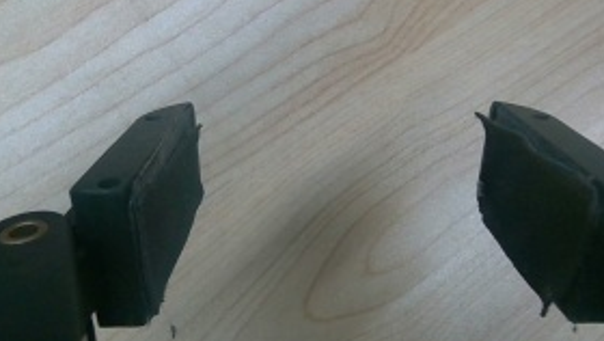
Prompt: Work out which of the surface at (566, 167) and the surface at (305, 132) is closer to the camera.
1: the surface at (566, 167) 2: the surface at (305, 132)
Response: 1

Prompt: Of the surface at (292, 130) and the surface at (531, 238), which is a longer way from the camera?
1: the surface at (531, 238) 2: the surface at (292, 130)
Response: 2

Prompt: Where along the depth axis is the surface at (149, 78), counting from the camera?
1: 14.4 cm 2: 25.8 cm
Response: 1

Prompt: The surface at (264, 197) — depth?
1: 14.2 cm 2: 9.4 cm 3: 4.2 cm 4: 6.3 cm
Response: 1

